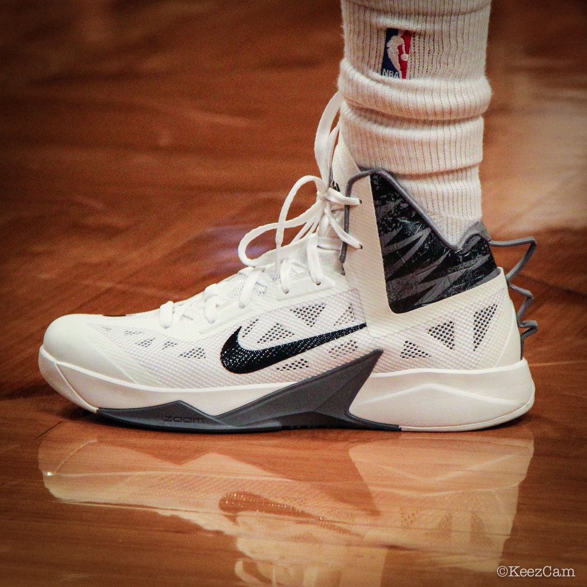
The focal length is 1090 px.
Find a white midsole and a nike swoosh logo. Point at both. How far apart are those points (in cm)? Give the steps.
White midsole: at (370, 402), depth ~ 72.4 cm
Nike swoosh logo: at (271, 353), depth ~ 72.4 cm
Difference across the image ~ 7.3 cm
Depth difference = 72.4 - 72.4 = 0.0 cm
Straight-line distance = sqrt(difference across the image**2 + depth difference**2) = sqrt(7.3**2 + 0.0**2) = 7.3 cm
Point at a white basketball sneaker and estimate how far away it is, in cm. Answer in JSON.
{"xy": [317, 326], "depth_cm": 71.9}
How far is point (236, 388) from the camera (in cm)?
72.8
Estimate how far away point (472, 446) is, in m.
0.710
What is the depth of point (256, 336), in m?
0.727
